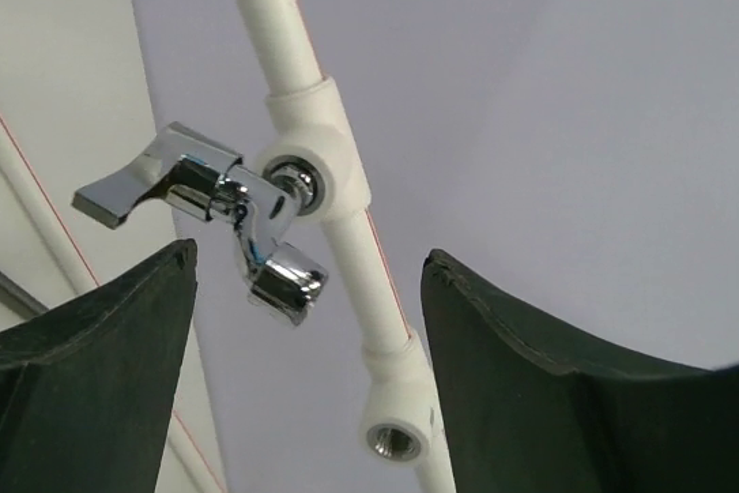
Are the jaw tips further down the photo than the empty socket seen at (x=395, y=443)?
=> no
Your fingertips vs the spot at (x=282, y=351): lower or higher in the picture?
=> higher
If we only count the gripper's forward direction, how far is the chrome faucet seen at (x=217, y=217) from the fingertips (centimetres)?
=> 2.6 cm
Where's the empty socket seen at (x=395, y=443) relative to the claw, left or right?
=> right
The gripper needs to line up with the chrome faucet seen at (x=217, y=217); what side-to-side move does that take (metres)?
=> 0.031 m left
